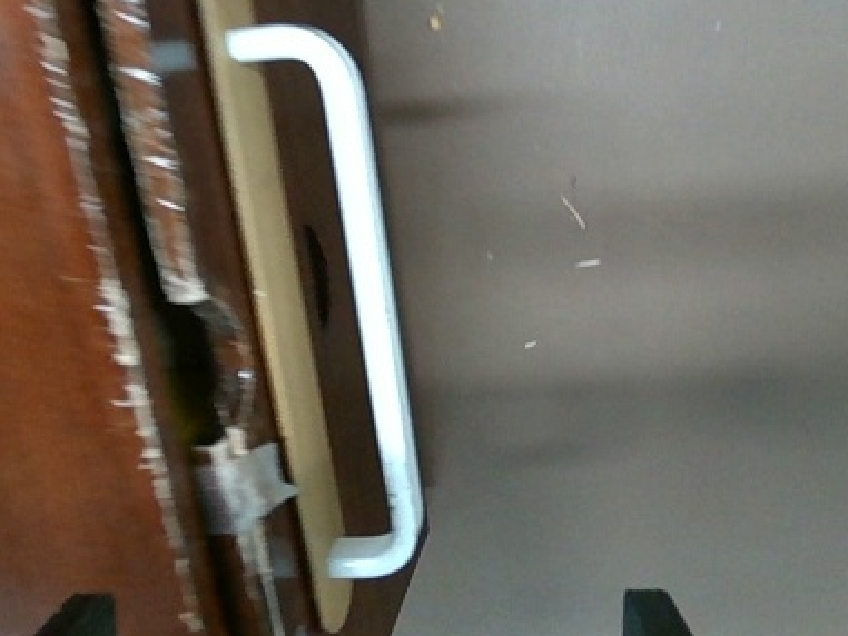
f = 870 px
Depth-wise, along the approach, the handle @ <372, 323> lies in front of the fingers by 7.8 centimeters.
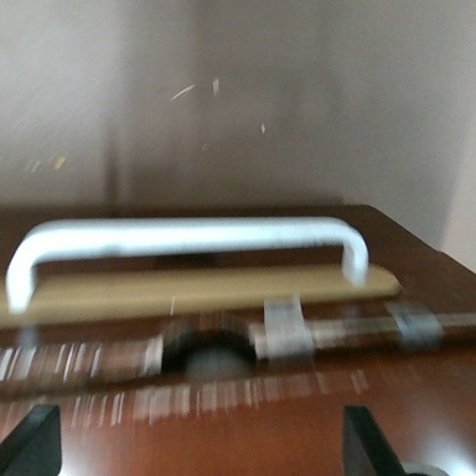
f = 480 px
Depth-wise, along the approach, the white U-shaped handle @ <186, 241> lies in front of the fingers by 5.1 centimeters.
